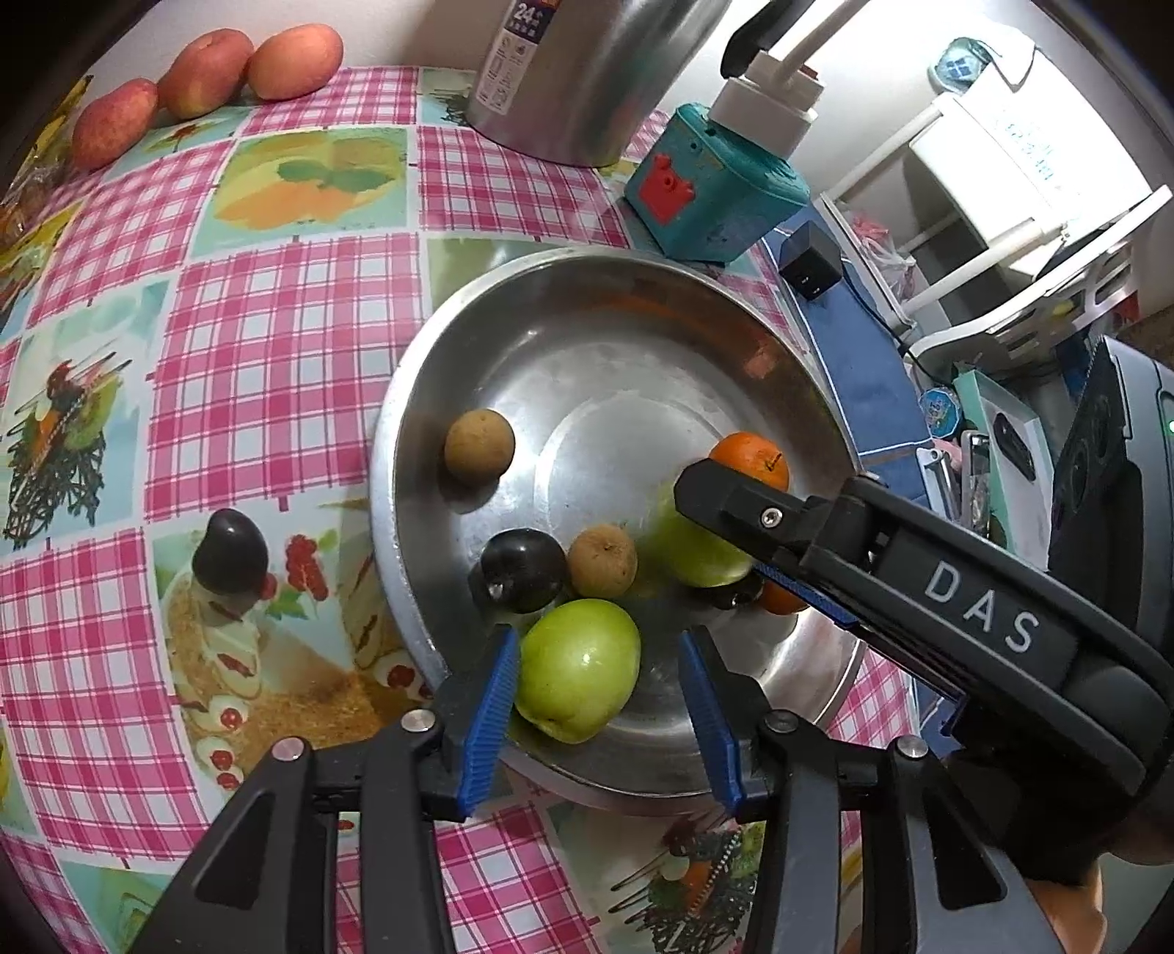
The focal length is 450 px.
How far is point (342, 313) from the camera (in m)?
0.148
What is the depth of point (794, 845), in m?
0.046
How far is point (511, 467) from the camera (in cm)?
16.6
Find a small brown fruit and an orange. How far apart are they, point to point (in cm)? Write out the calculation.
Small brown fruit: pixel (601, 558), depth ≈ 14.9 cm
Orange: pixel (752, 455), depth ≈ 17.8 cm
Difference across the image ≈ 7.4 cm
Depth difference = 17.8 - 14.9 = 2.9 cm
Straight-line distance = sqrt(difference across the image^2 + depth difference^2) = sqrt(7.4^2 + 2.9^2) = 7.9 cm
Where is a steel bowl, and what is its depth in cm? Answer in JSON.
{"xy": [617, 362], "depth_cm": 19.9}
